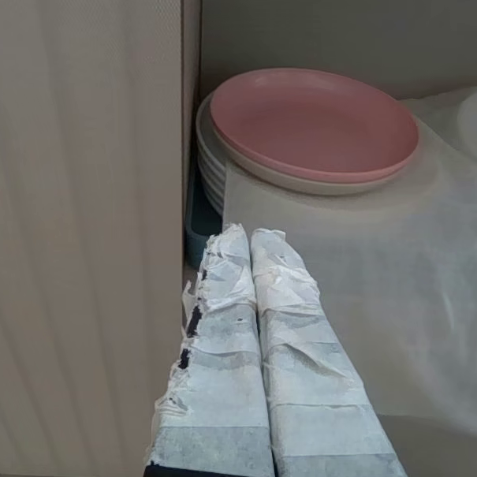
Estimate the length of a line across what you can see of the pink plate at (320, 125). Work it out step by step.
Real size ≈ 18.7 cm
Opposite edges: (210, 104), (416, 145)
Size in pixels = √((416 − 210)² + (145 − 104)²) = 210 px
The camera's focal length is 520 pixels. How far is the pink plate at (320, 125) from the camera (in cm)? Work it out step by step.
Depth = focal length × real size / size in pixels = 520 × 18.7 / 210 = 46.3 cm
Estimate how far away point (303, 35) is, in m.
0.613
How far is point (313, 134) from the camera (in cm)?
48.4
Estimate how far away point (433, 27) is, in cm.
60.0
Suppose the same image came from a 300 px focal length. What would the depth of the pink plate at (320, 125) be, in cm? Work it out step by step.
Depth = focal length × real size / size in pixels = 300 × 18.7 / 210 = 26.7 cm
